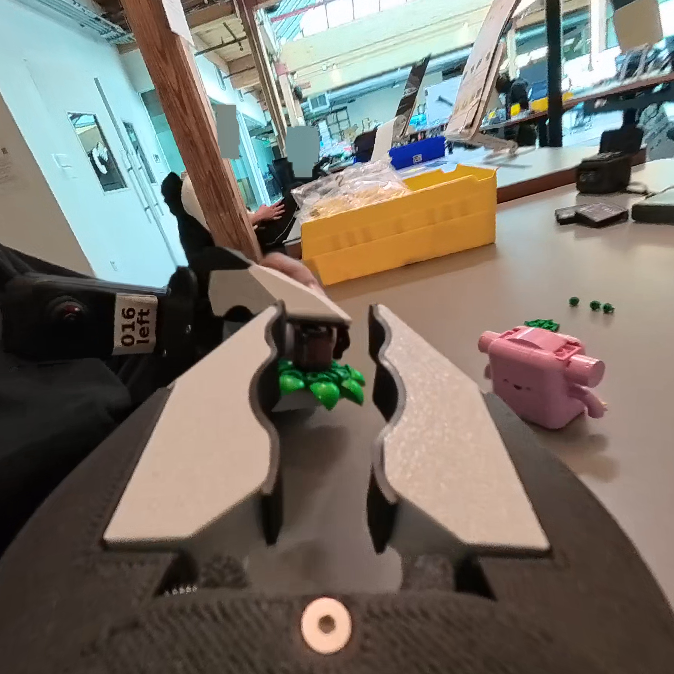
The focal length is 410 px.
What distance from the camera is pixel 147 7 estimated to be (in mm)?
1635

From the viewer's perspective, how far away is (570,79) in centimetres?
498.9

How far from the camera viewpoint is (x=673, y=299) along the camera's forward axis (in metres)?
0.342

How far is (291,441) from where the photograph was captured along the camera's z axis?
0.304 metres

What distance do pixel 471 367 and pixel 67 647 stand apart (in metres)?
0.313

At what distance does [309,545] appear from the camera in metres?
0.217

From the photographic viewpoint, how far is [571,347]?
0.237 metres

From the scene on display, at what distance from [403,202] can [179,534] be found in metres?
0.567

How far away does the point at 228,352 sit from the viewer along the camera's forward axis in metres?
0.105

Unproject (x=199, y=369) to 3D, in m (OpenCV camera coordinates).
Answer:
(-0.034, 0.008, 0.098)

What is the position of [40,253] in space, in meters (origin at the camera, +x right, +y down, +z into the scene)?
(-2.598, -0.723, 3.523)

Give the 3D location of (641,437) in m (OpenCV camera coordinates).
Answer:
(0.165, 0.055, 0.225)

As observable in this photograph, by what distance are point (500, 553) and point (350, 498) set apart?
0.617 feet

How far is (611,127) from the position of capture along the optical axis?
4802mm

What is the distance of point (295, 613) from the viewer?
1.98 inches

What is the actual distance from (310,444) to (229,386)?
212 millimetres
